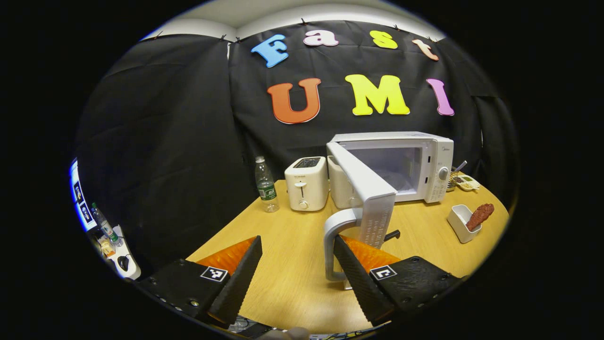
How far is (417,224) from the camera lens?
30.3 centimetres

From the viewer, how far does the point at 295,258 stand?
0.290m

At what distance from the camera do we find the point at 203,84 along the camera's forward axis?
0.579m

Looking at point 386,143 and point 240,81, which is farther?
point 240,81

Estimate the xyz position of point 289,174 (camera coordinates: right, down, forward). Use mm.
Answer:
(-35, 9, 461)

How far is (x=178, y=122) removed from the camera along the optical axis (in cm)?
53.8

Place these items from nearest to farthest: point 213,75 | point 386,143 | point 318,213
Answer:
point 386,143, point 318,213, point 213,75

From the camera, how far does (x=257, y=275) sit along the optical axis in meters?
0.241

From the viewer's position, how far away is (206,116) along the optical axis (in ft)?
2.125

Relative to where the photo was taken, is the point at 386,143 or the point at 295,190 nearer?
the point at 386,143

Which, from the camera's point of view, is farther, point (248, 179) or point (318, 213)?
point (248, 179)

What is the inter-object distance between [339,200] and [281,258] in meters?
0.250

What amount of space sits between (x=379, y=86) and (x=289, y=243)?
93.3 centimetres

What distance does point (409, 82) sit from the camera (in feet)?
1.843

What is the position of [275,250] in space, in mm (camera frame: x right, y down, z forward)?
(-61, 216, 317)

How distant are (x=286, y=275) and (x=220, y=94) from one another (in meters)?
0.970

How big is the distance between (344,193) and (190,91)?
930 millimetres

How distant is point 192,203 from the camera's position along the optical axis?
647mm

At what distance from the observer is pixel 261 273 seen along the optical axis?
0.811 feet

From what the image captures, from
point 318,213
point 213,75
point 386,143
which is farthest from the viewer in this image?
point 213,75

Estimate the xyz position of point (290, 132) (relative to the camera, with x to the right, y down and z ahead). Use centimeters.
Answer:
(-5.8, -24.7, 79.6)

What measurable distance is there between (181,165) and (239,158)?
1.114 feet

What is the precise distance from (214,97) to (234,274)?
919mm
